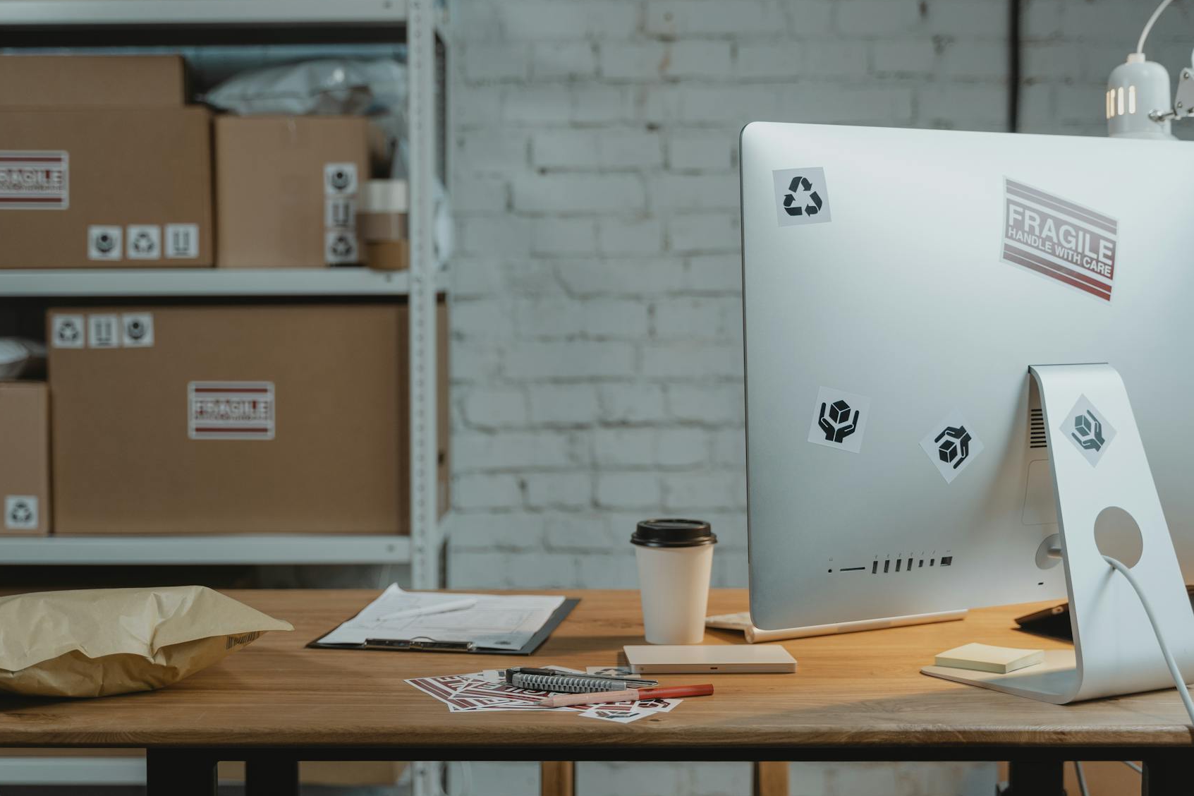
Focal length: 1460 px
Determine the distance from the cardboard box near (235, 420) to the red marker near (627, 695). (in centimetres)
106
At what distance from the camera does the point at (637, 307) appear (centimetres)?
245
is the red marker near (627, 695) behind the paper on clipboard near (451, 626) depth-wise
No.
Determine the distance from the point at (1116, 595) to the clipboard near (454, 644). (in centimetres)
56
Estimate how far from the lens the point at (1116, 595) is. (in centimetres)
117
Measure how far the paper on clipboard near (451, 626) and the crumpled paper package near (82, 641) are from each other. (in centimetres)
38
